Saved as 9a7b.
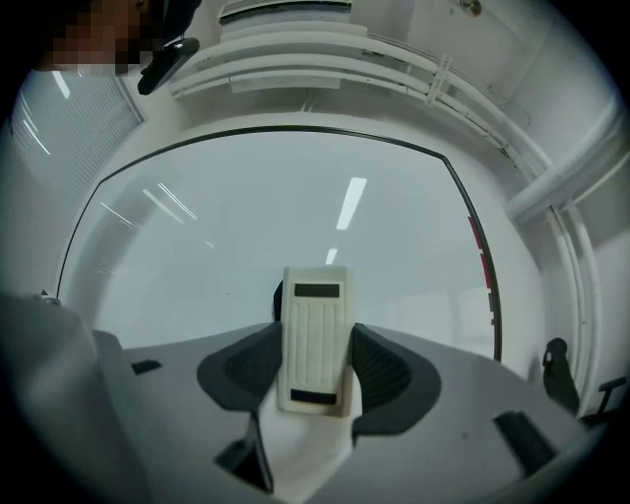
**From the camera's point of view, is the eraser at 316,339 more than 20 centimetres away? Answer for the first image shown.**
no

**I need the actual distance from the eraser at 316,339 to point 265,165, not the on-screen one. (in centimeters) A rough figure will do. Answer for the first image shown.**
23

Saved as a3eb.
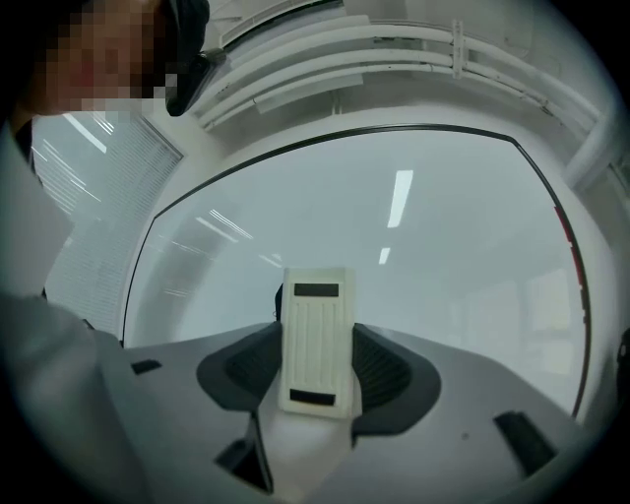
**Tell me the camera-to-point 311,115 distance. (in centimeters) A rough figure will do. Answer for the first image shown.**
85

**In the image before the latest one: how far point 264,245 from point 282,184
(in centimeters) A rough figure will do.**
9

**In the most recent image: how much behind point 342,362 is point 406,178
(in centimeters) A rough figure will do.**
7

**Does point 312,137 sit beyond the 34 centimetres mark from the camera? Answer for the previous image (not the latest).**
no

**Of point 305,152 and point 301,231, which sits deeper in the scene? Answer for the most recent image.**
point 305,152

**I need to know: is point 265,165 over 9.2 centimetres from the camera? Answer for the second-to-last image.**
yes

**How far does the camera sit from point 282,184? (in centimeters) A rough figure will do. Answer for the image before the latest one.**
18

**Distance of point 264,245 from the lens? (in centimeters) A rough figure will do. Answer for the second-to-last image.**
15

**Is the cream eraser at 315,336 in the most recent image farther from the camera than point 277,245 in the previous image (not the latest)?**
no

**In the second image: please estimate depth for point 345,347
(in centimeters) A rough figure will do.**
8

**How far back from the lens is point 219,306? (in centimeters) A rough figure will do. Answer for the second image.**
17

